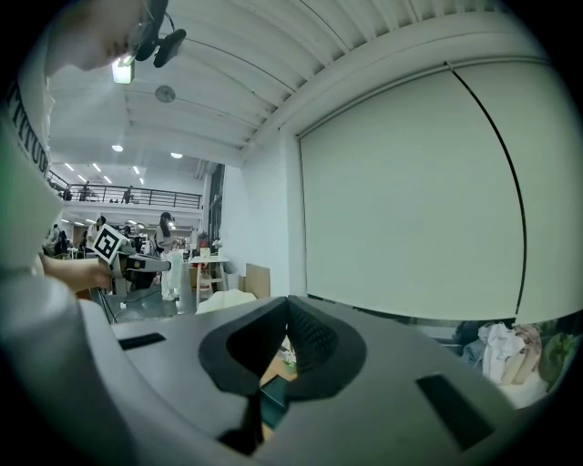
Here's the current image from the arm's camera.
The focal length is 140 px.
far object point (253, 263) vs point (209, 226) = point (209, 226)
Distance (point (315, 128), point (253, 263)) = 6.1 feet
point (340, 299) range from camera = 3.5 feet
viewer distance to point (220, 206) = 14.6 feet
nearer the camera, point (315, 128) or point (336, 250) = point (336, 250)
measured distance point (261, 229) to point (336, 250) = 3.1 feet
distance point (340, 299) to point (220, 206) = 15.1 feet
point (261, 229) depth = 5.6 feet
